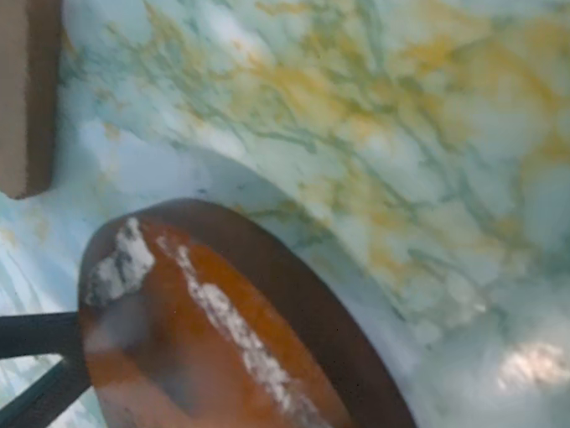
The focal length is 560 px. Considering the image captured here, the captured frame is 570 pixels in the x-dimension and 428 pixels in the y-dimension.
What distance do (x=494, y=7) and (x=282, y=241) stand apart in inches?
2.10

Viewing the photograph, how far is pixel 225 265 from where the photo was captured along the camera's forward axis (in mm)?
97

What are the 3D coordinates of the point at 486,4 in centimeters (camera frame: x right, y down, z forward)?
(2.3, -2.2, 6.2)

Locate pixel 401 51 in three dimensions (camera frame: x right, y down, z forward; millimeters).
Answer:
(16, -19, 72)

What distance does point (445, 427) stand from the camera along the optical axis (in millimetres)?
87

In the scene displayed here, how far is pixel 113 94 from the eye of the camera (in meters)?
0.129

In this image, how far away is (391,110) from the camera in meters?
0.076

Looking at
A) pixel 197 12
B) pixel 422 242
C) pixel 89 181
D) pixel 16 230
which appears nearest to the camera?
pixel 422 242

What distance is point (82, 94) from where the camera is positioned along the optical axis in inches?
5.52

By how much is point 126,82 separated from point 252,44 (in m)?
0.042

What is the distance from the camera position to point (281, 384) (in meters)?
0.096

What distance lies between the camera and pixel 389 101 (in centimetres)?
7.6

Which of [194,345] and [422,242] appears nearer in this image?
[422,242]

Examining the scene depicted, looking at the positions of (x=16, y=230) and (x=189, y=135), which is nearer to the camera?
(x=189, y=135)

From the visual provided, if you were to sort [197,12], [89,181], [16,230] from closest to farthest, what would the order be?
[197,12] < [89,181] < [16,230]

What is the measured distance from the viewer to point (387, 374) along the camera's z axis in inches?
3.62

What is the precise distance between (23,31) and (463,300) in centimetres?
11.2

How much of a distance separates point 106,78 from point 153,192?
0.082 ft

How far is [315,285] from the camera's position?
96mm

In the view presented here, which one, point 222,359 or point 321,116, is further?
point 222,359

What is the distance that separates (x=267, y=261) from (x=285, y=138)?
0.79 inches

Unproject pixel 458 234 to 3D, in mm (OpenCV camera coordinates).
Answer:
(24, 3, 74)

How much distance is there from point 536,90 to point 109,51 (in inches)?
3.62
